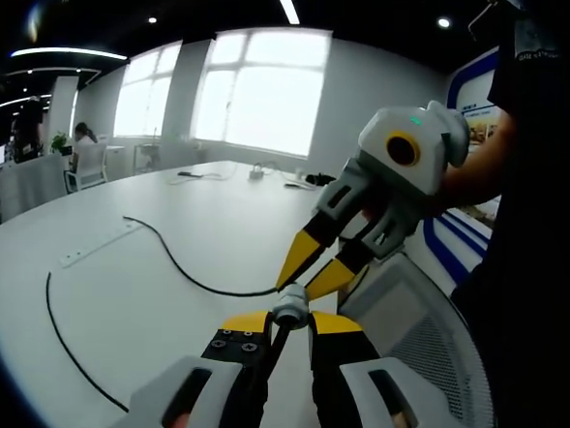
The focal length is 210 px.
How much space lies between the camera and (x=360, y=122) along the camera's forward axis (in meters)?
2.076

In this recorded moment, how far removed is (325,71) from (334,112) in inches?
22.45

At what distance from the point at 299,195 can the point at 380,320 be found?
3.250 ft

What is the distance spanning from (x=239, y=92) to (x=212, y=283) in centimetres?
278.4

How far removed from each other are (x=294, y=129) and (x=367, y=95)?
992 mm

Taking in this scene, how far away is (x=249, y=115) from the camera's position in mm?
2498

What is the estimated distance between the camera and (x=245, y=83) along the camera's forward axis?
7.798 ft

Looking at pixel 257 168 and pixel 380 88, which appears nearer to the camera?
pixel 257 168

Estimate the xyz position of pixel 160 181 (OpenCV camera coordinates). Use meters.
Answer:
(-0.705, -0.187, 0.997)

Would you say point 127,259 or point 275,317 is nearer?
point 275,317

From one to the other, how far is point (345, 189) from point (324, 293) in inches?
3.62

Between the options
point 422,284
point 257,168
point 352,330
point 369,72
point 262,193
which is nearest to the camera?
point 352,330

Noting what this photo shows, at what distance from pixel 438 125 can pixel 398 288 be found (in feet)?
0.871

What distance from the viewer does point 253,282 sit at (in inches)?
16.39

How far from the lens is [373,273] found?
0.340 metres

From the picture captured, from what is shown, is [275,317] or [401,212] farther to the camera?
[401,212]

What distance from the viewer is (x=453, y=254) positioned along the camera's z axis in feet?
4.246

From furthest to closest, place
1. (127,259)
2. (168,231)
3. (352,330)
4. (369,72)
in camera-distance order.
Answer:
(369,72)
(168,231)
(127,259)
(352,330)

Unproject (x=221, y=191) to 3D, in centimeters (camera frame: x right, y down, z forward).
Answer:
(-32.5, -11.7, 100.8)

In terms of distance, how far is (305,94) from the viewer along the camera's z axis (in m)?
2.217

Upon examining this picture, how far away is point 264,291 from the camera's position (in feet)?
1.294

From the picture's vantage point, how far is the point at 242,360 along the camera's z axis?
63 millimetres

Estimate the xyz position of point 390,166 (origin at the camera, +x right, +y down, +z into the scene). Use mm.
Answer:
(85, -39, 147)
